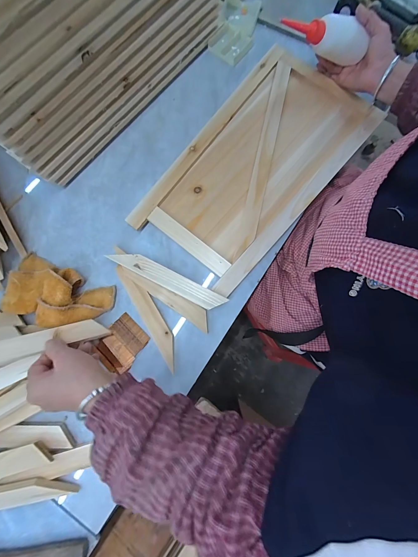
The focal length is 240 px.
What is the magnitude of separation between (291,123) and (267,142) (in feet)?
0.21

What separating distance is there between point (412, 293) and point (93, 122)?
46.3 centimetres

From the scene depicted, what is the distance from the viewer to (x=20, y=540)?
366 millimetres

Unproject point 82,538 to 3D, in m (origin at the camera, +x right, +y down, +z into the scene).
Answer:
(-0.162, 0.332, 0.359)

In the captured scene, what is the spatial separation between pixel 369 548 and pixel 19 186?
0.59 meters

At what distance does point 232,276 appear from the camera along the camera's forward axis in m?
0.38

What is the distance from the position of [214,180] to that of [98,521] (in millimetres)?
522

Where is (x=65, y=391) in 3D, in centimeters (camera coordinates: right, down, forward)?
(-15.0, 11.7, 27.9)

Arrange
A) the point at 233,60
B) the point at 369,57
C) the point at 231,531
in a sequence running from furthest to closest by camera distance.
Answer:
1. the point at 233,60
2. the point at 369,57
3. the point at 231,531

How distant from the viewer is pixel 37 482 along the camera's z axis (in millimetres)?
358

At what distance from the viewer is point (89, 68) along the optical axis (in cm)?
30.5

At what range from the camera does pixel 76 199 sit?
42.2cm

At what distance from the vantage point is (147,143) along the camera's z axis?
43.2cm

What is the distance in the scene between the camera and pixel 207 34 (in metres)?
0.42

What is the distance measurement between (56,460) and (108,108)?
51.6 centimetres

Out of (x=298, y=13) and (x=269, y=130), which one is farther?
(x=298, y=13)

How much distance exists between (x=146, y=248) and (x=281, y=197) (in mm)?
246

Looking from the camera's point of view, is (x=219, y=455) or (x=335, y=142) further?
(x=335, y=142)

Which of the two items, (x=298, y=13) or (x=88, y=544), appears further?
(x=298, y=13)

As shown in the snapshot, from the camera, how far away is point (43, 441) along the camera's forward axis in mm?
370

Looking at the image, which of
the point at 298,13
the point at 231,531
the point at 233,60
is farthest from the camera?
the point at 298,13

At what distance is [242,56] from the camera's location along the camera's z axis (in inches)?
17.14

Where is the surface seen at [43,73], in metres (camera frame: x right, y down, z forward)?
(-0.192, -0.242, 0.270)
